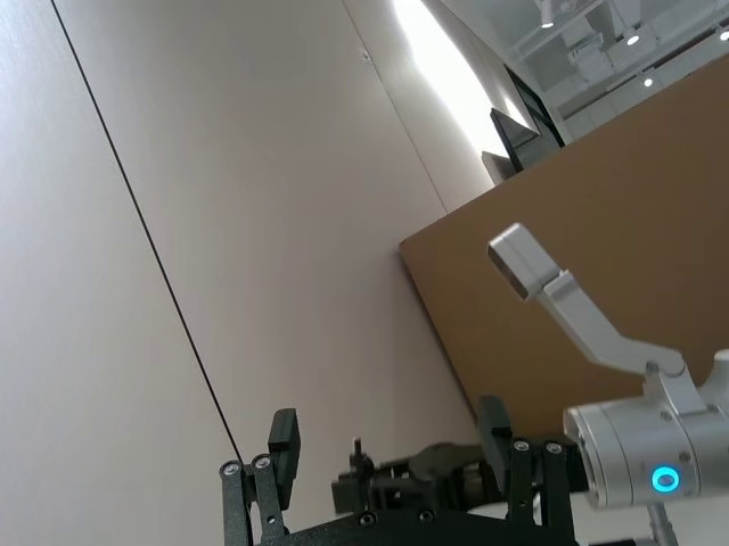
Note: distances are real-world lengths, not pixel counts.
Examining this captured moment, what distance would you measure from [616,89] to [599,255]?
12.141 feet

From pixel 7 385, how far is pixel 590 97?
14.545 feet

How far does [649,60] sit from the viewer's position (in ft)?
11.995

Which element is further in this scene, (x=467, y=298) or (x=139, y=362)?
(x=467, y=298)

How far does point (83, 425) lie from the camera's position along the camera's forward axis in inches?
16.95

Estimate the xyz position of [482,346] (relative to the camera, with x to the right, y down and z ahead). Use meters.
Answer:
(0.259, 0.179, 1.001)

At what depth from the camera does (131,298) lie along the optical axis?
0.524 metres

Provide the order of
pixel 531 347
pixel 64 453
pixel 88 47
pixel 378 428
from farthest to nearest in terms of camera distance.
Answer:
1. pixel 531 347
2. pixel 378 428
3. pixel 88 47
4. pixel 64 453

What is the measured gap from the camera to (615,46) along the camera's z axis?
3755 mm

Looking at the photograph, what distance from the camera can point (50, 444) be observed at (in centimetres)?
40.5

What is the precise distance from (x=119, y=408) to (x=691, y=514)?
30.26 inches

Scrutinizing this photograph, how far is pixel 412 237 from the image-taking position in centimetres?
104.3

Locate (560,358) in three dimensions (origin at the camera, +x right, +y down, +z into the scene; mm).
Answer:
(400, 191, 920)

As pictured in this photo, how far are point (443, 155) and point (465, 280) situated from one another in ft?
2.066

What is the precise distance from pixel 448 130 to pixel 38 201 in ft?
4.523

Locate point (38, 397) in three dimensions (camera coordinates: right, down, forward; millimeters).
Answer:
(-304, 122, 412)

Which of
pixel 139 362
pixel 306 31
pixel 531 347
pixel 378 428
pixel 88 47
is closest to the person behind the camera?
pixel 139 362

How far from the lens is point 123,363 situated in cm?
48.5

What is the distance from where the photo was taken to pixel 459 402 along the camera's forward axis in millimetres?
1017

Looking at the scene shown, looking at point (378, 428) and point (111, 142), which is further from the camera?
point (378, 428)

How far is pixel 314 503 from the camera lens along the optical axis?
60.2 cm

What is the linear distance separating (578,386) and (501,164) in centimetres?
129.8
